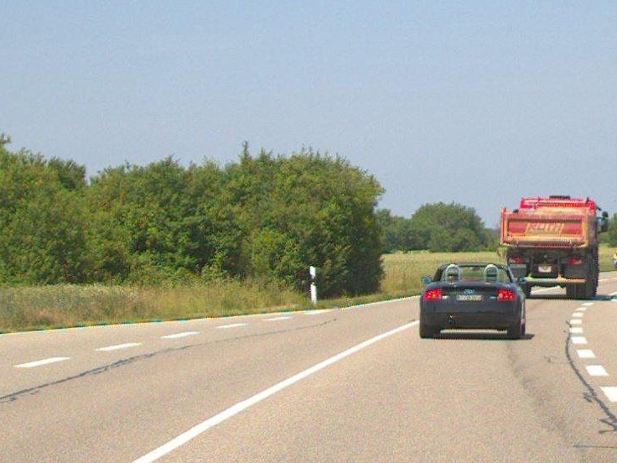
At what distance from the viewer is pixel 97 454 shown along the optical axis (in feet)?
69.4

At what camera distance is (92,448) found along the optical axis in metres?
22.2

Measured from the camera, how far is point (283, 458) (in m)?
21.1

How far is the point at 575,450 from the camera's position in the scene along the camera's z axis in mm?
22105

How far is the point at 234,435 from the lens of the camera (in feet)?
77.0

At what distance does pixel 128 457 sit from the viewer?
21196mm

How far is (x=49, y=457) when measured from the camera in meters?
21.1

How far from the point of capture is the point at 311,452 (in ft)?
70.3
